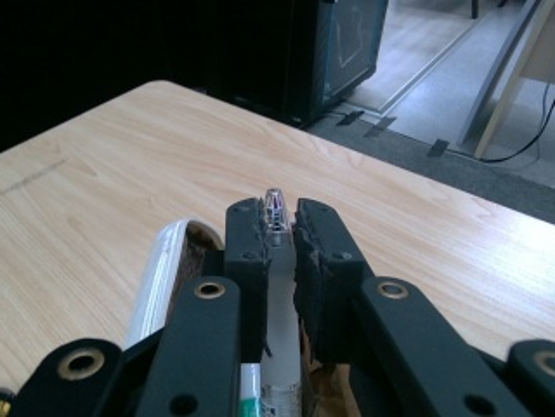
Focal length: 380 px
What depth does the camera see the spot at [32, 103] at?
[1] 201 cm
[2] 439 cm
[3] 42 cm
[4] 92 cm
4
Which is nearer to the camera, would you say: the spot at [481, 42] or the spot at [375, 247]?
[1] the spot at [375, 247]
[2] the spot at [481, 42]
1
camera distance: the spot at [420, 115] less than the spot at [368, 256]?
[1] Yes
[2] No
2
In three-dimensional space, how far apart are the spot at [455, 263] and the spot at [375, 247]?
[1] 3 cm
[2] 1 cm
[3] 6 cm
3
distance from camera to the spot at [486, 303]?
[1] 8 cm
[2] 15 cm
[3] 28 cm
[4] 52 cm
3
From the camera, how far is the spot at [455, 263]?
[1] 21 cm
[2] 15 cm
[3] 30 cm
3
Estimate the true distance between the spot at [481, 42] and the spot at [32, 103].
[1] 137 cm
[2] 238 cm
2
